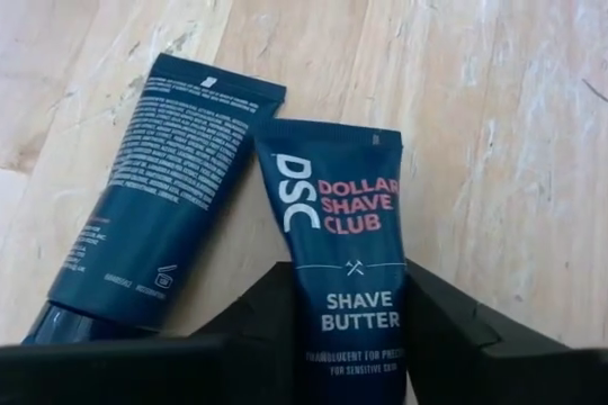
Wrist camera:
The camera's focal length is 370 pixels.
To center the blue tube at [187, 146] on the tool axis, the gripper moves 4.3 cm to the left and 3.8 cm up.
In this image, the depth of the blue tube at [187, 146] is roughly 9.5 cm.
